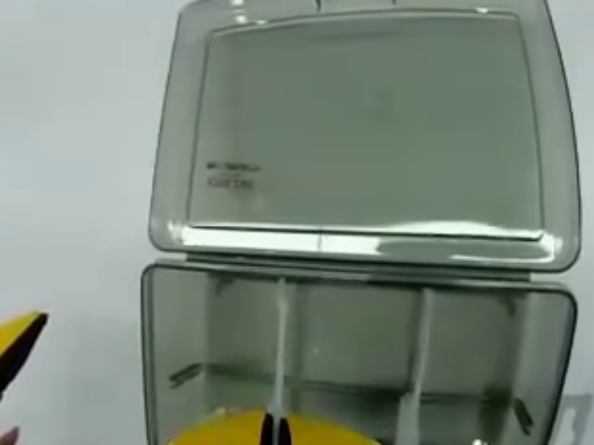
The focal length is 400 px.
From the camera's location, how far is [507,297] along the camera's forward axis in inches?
6.01

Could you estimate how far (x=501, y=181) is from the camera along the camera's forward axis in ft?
0.43

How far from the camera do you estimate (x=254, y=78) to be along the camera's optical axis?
0.16 metres

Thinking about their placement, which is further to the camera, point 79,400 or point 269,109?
point 79,400

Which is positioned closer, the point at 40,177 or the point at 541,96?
the point at 541,96

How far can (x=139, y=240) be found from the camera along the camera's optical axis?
8.11 inches

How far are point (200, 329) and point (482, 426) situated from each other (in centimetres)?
14.4

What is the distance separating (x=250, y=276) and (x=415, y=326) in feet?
0.26

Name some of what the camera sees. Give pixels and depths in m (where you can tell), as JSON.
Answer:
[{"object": "open box", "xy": [157, 362], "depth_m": 0.153}, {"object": "clear divider", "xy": [278, 343]}]

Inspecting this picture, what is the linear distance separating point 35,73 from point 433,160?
0.924 ft

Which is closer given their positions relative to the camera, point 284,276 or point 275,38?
point 275,38

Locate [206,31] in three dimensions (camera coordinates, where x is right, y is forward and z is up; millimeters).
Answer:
(-40, 165, 87)

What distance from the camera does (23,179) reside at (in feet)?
0.79

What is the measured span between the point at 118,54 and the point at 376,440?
259 mm

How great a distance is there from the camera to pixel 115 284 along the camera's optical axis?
8.29 inches

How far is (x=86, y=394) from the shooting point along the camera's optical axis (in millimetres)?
218

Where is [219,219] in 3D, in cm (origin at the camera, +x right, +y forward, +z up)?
(-3.1, 15.8, 0.1)

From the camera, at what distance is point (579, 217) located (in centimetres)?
11.2
